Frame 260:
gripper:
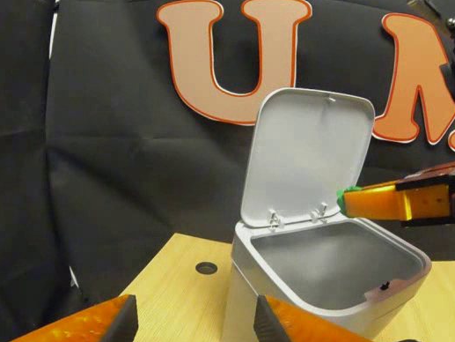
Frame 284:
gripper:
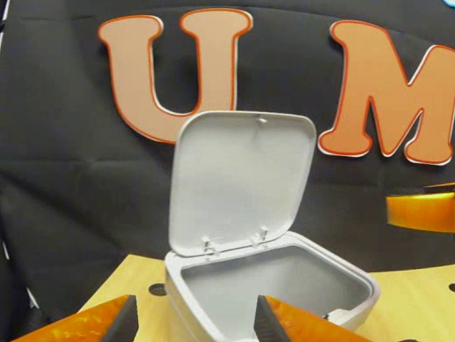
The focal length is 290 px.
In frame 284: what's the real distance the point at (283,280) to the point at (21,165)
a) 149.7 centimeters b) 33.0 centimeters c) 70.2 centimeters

c) 70.2 centimeters

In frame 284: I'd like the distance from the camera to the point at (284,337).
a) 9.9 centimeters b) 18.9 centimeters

a) 9.9 centimeters

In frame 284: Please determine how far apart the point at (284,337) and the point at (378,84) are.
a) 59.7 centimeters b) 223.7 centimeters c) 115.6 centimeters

a) 59.7 centimeters

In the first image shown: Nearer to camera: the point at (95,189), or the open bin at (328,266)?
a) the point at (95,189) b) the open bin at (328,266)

b) the open bin at (328,266)

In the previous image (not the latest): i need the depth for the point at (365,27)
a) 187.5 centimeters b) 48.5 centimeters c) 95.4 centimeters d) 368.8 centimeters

b) 48.5 centimeters

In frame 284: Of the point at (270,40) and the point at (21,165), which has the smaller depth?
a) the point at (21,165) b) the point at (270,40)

b) the point at (270,40)

